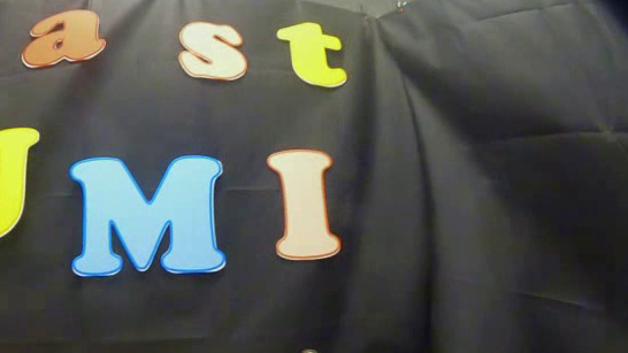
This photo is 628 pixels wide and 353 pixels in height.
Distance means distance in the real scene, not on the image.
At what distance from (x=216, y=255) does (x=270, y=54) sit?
65.5 cm

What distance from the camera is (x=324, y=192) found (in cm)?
98.6

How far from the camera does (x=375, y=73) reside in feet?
3.75

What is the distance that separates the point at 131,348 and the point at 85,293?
19.1 centimetres

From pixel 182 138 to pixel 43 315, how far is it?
1.965ft

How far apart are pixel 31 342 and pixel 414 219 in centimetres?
107.8

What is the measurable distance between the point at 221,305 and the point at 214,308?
0.02m

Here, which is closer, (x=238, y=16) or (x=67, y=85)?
(x=67, y=85)

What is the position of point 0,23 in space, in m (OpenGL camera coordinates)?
(-0.799, 0.612, -0.733)

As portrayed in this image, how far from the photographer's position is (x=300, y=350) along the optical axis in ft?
2.85

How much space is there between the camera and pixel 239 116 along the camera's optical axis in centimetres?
93.3

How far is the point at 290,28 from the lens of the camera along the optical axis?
107.7 cm

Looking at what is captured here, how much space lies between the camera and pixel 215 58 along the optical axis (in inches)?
37.36

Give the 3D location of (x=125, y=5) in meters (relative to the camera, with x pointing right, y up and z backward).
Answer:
(-0.455, 0.609, -0.892)

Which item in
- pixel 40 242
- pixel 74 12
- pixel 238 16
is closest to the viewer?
pixel 40 242

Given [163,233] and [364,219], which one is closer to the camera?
[163,233]

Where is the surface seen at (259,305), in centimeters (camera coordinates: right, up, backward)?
(-12.4, -35.5, -84.9)

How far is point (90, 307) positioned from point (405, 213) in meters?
0.87

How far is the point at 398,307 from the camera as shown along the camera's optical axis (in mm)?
967

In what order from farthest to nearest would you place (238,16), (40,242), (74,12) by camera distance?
(238,16) → (74,12) → (40,242)

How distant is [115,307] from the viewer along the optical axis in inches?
27.47

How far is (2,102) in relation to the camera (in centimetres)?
69.3

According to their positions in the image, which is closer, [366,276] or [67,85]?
[67,85]
